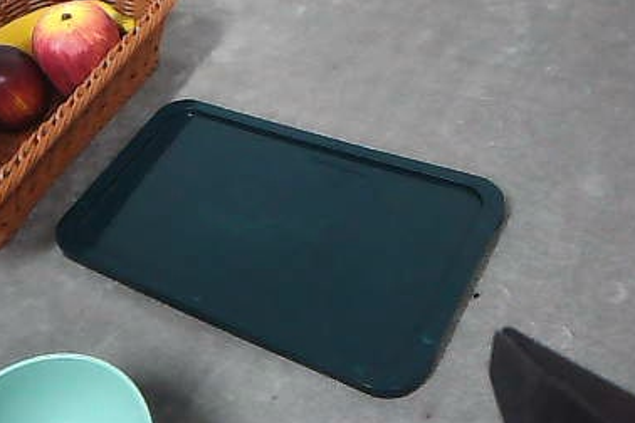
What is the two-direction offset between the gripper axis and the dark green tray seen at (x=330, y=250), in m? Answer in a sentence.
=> You'd move 0.074 metres to the right and 0.147 metres down.
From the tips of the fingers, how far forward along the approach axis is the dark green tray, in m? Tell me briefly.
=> Roughly 0.321 metres ahead of the tips.
